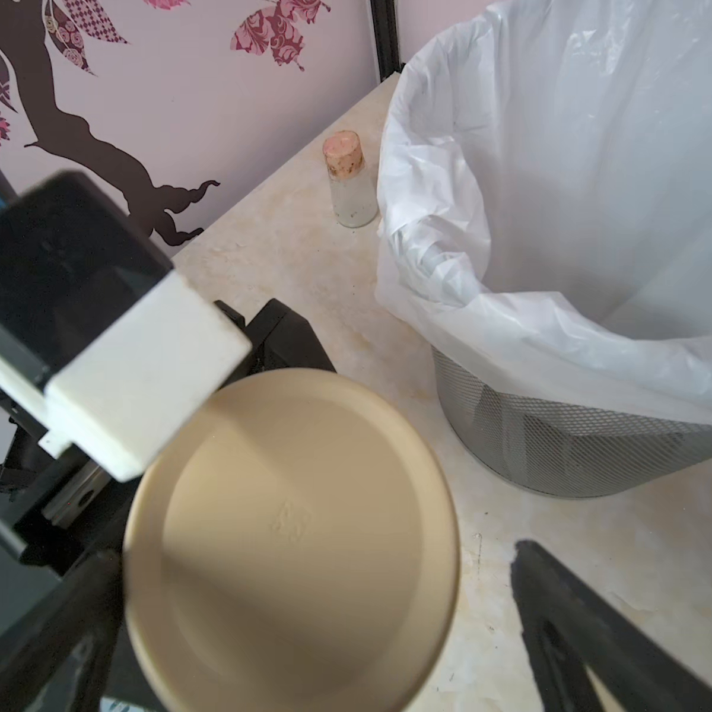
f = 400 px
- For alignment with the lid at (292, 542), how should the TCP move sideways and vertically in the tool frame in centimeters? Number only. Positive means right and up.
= -0.6, 0.8
